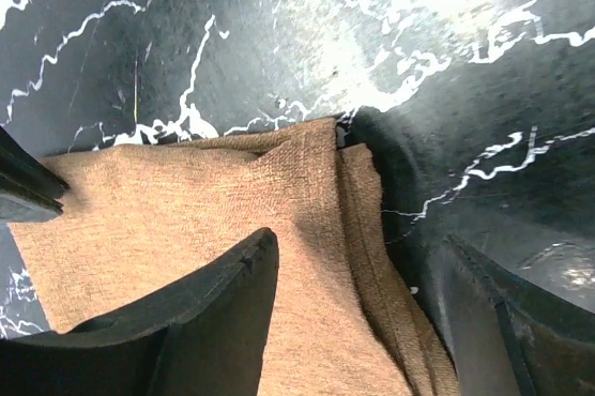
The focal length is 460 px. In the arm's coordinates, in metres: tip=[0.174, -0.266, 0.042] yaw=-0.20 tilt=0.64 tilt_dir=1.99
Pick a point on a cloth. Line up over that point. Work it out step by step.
Cloth: pixel (166, 203)
Where the gripper would land: (367, 227)
Offset right in the image ≈ -0.093 m
Offset up in the image ≈ -0.009 m, ignoring height (the point only appears above the landing spot because of the viewpoint)
Image right, in the arm's axes = (cos(yaw), sin(yaw)) = (cos(-0.20), sin(-0.20)) = (0.980, -0.199)
Image up, in the arm's axes = (-sin(yaw), cos(yaw)) = (0.199, 0.980)
Move = offset right * image right + offset up * image up = -0.093 * (0.980, -0.199) + (-0.009) * (0.199, 0.980) = (-0.093, 0.010) m
Goal = tip + move = (0.174, -0.266) + (-0.093, 0.010) = (0.081, -0.256) m
Length of the move = sqrt((-0.093)^2 + 0.010^2) = 0.094 m
Lined up before moving (within 0.02 m)? 0.094 >= 0.02, so no
